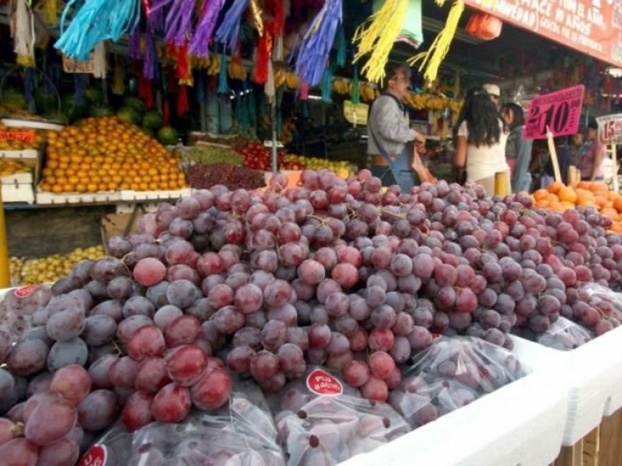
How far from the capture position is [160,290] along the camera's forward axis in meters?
0.81

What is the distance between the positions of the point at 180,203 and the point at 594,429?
1.22m

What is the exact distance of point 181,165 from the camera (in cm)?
411

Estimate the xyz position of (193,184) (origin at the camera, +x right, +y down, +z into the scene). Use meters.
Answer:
(-1.11, -0.46, 3.85)

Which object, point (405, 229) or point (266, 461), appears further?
point (405, 229)

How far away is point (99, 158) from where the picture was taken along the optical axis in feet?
11.9

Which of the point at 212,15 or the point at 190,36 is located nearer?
the point at 212,15

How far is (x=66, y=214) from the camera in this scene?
3.77 metres

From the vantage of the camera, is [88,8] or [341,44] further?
[341,44]

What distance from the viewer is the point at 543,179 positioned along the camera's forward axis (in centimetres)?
616

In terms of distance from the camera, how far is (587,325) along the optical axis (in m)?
1.21

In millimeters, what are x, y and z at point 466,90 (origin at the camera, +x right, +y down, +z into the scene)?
(2517, -2315, 6621)

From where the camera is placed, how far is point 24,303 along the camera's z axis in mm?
977

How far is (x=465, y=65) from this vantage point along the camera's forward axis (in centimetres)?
615

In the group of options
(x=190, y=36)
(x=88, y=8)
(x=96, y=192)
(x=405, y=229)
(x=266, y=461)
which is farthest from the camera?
(x=96, y=192)

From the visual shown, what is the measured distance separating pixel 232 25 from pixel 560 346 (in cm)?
248

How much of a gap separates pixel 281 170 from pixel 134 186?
1.64 m

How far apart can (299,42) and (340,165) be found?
185 cm

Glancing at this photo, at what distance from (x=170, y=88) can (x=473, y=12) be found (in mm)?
3515

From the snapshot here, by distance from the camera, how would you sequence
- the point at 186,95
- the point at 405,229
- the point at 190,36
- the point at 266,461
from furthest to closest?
the point at 186,95, the point at 190,36, the point at 405,229, the point at 266,461

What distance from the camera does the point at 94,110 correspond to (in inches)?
169

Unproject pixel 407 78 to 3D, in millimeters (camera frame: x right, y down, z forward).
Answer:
(860, -1382, 3654)

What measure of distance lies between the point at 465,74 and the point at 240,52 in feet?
12.7
